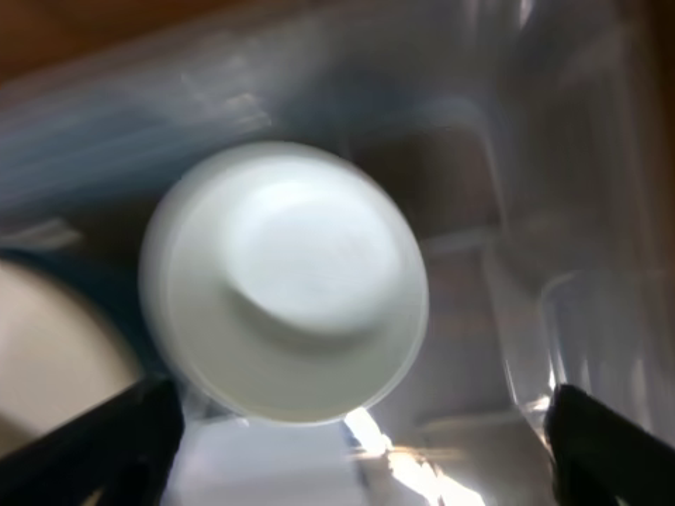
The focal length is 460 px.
What distance is pixel [221, 364] from the camera at, in m?
=> 0.242 m
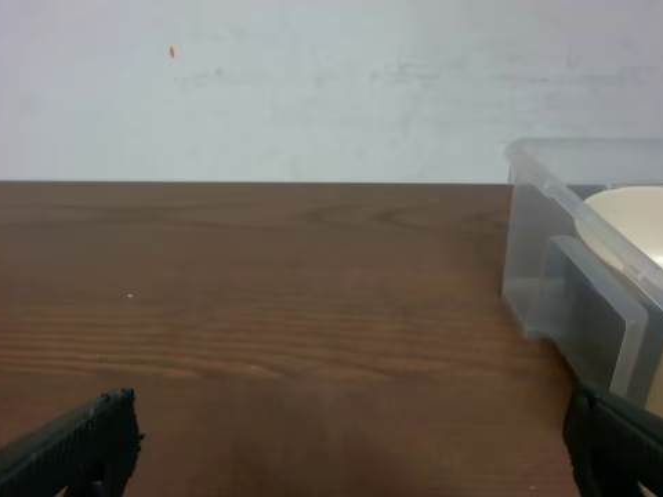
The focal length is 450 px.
What distance is pixel [466, 102] from the camera at, in m?
=> 0.557 m
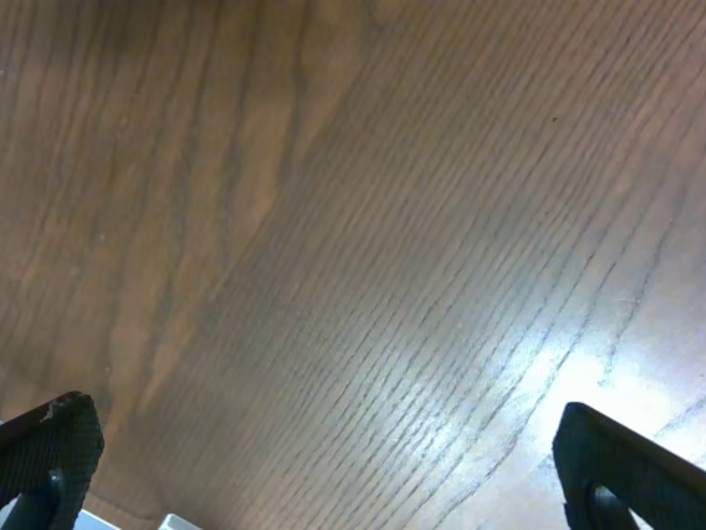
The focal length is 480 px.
What distance is pixel [534, 139] from the camera at, in m?
=> 0.200 m
